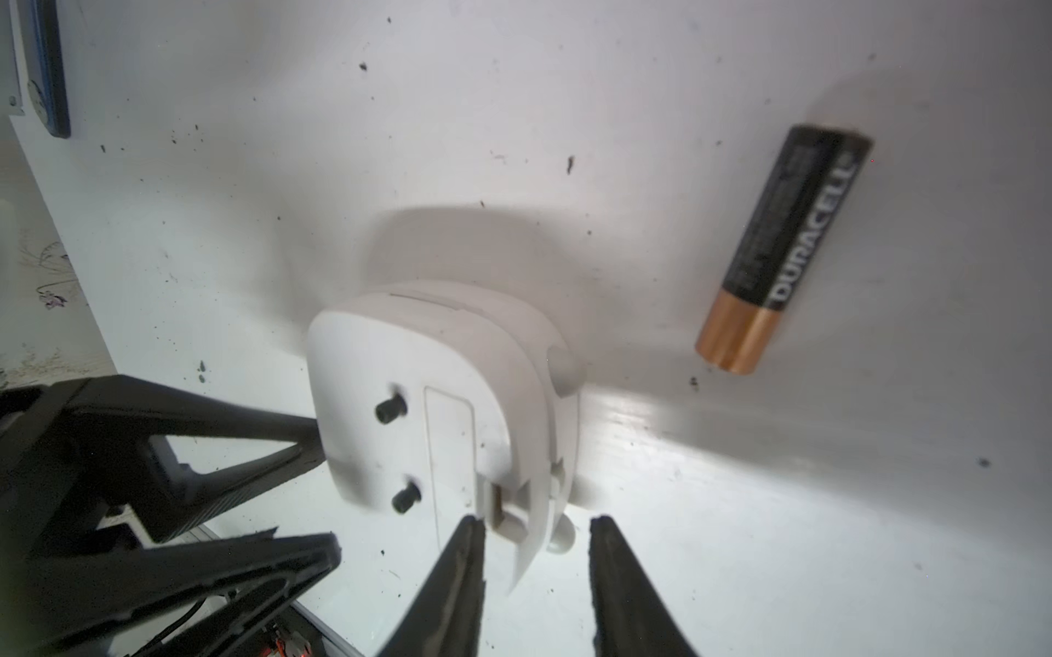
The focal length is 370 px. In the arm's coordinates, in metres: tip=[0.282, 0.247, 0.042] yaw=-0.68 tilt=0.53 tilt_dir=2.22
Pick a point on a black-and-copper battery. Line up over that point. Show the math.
Black-and-copper battery: at (823, 154)
Where the gripper would land: (554, 501)
Error right in the image ≈ 0.045 m
Error up in the image ≈ 0.084 m
Image right, in the arm's axes = (cos(yaw), sin(yaw)) = (cos(-0.68), sin(-0.68)) = (0.778, -0.629)
Image up, in the arm's axes = (-sin(yaw), cos(yaw)) = (0.629, 0.778)
Move = error right * image right + error up * image up = 0.045 * (0.778, -0.629) + 0.084 * (0.629, 0.778) = (0.088, 0.037) m
New position = tip + move = (0.282, 0.247) + (0.088, 0.037) = (0.370, 0.284) m
Distance to move = sqrt(0.088^2 + 0.037^2) = 0.095 m
Lined up before moving (within 0.02 m)? 0.095 >= 0.02, so no
